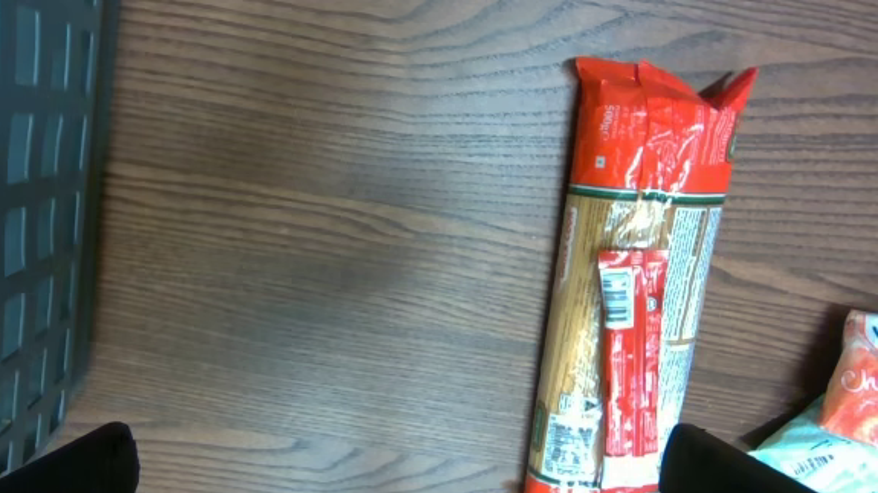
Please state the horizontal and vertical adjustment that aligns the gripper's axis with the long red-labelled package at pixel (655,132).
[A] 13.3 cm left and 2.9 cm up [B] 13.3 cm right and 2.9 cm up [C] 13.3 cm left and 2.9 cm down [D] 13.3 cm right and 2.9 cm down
[B]
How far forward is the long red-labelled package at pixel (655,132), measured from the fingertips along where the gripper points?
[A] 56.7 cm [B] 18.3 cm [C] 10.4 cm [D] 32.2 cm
[B]
